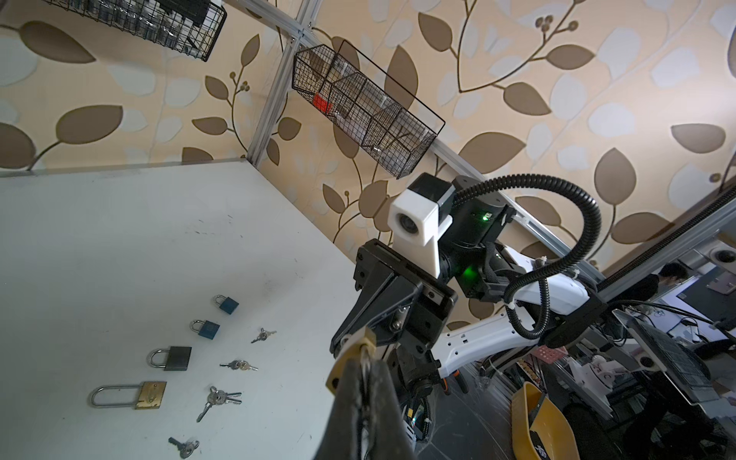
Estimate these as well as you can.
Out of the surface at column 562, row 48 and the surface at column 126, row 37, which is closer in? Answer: The surface at column 126, row 37 is closest.
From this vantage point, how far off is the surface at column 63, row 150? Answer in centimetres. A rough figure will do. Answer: It's roughly 50 cm from the lens.
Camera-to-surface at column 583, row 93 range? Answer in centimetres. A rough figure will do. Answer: 55 cm from the camera.
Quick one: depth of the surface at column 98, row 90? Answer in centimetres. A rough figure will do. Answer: Approximately 49 cm.
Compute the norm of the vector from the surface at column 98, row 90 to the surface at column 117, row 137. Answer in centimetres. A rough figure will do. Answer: Somewhere around 10 cm.
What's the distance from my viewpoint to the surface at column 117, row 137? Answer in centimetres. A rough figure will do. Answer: That's 56 cm.
